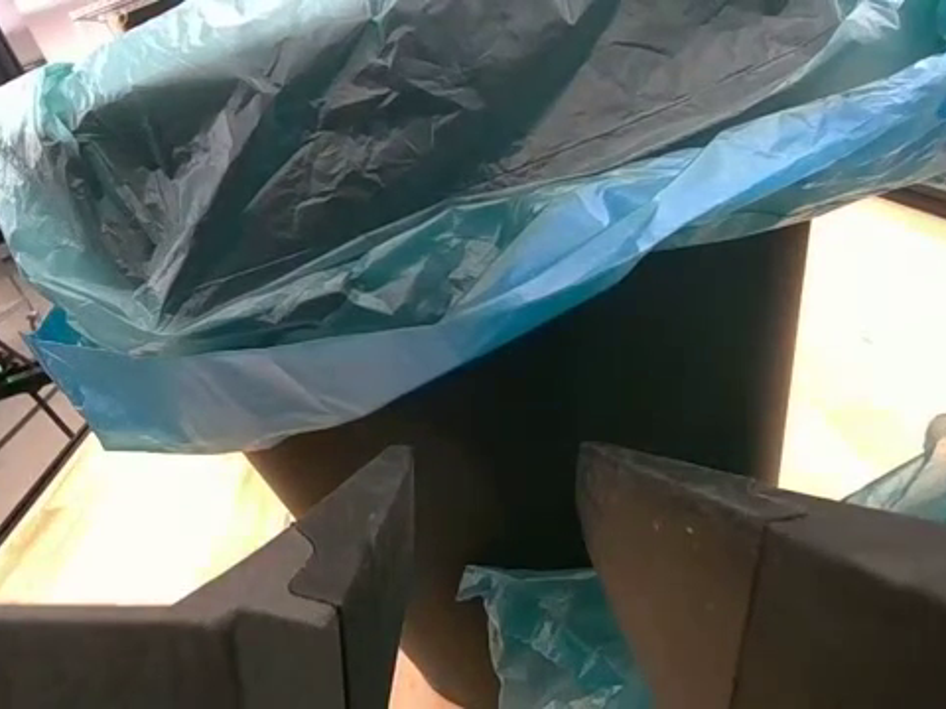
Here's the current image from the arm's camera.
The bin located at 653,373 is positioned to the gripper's right.
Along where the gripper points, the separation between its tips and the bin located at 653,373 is 0.046 metres.
